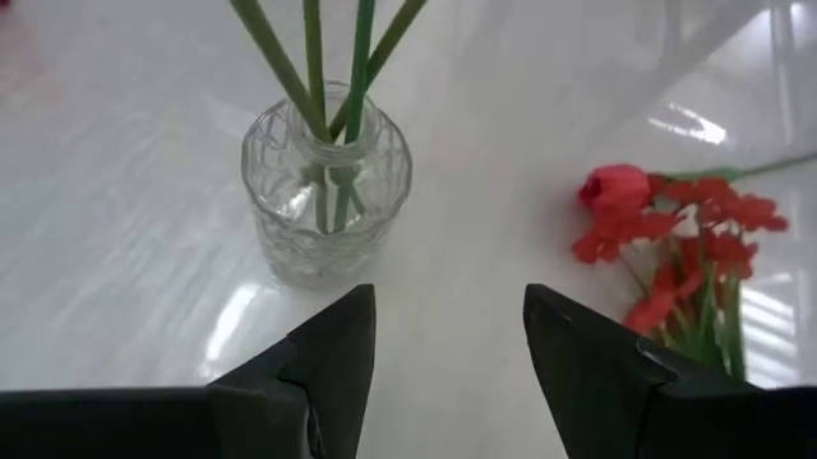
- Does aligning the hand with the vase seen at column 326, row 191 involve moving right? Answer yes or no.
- No.
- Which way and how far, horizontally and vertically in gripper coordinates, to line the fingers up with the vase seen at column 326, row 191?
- Left: 0.039 m and up: 0.021 m.
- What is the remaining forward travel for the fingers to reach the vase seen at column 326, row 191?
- About 0.039 m.
